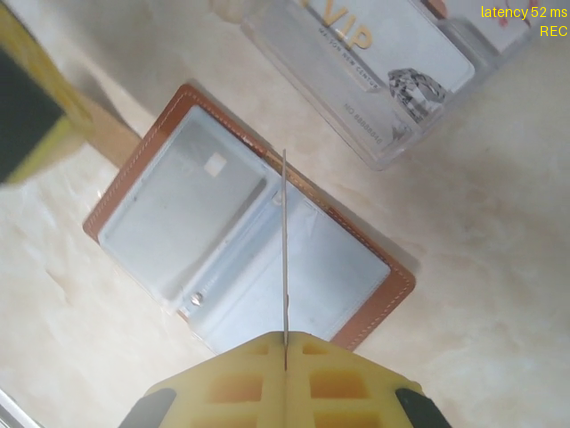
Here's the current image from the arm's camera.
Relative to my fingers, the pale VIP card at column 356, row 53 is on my right.
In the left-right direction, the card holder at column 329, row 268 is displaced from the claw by 22 mm to the right.
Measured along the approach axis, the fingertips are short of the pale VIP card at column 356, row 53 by 97 mm.
